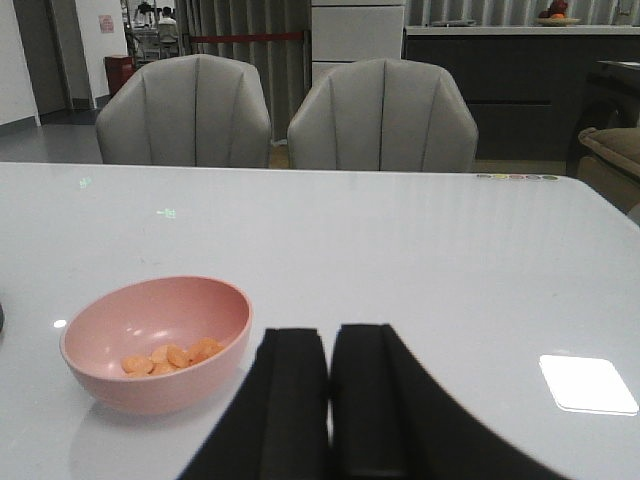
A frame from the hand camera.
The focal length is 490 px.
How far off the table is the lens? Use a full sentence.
The camera is 26 cm above the table.

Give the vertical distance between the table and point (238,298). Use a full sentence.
Measured up from the table, point (238,298) is at 6 cm.

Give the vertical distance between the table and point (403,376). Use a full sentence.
Measured up from the table, point (403,376) is at 20 cm.

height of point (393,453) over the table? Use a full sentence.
Measured up from the table, point (393,453) is at 20 cm.

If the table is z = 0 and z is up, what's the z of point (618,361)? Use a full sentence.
Point (618,361) is 0 cm above the table.

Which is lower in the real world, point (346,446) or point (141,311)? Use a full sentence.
Of point (346,446) and point (141,311), point (141,311) is lower.

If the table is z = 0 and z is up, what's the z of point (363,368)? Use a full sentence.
Point (363,368) is 20 cm above the table.

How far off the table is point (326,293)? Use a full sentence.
Measured up from the table, point (326,293) is at 0 cm.

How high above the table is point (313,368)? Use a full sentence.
Relative to the table, the height of point (313,368) is 20 cm.

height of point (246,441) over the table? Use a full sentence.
Measured up from the table, point (246,441) is at 20 cm.

